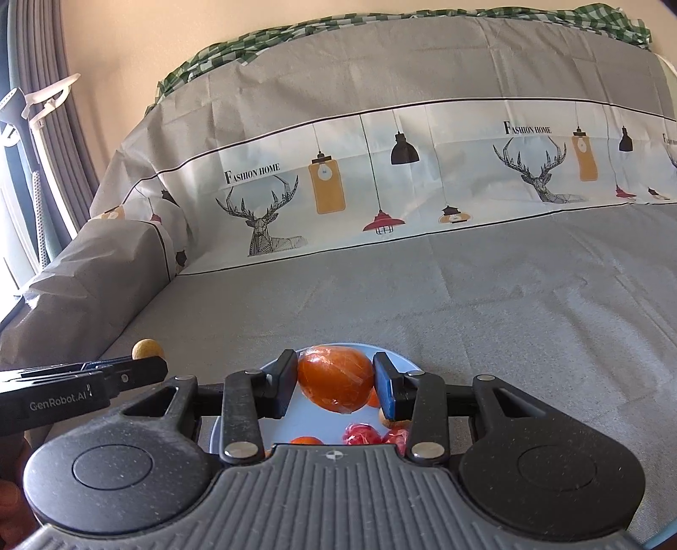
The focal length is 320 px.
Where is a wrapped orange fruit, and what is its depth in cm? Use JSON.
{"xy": [335, 384], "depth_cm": 12.2}
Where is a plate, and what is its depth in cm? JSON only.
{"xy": [275, 427], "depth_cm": 26.7}
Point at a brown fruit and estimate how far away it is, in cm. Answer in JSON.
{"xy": [147, 349], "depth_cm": 19.4}
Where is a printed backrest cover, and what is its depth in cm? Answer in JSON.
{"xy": [381, 178], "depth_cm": 60.6}
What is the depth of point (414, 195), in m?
0.606
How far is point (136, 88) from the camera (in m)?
0.699
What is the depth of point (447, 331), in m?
0.331
